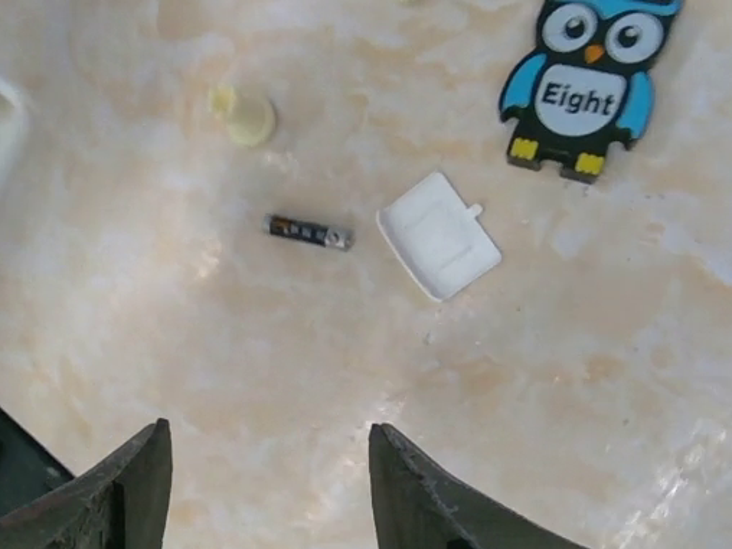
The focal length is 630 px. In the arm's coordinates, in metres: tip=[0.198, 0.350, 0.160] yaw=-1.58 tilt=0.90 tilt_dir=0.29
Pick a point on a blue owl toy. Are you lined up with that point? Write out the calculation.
Blue owl toy: pixel (579, 90)
Going straight down, the gripper lands at: (386, 388)
Error right in the picture ~ 0.078 m
Error up in the picture ~ 0.117 m
Picture right, in the arm's axes = (cos(yaw), sin(yaw)) = (cos(-1.58), sin(-1.58)) = (-0.009, -1.000)
Picture up, in the arm's axes = (-sin(yaw), cos(yaw)) = (1.000, -0.009)
Move = error right * picture right + error up * picture up = 0.078 * (-0.009, -1.000) + 0.117 * (1.000, -0.009) = (0.116, -0.079) m
New position = tip + move = (0.198, 0.350) + (0.116, -0.079) = (0.314, 0.271) m
Distance to move = sqrt(0.116**2 + (-0.079)**2) = 0.140 m
Lined up (within 0.02 m)? 0.140 >= 0.02, so no
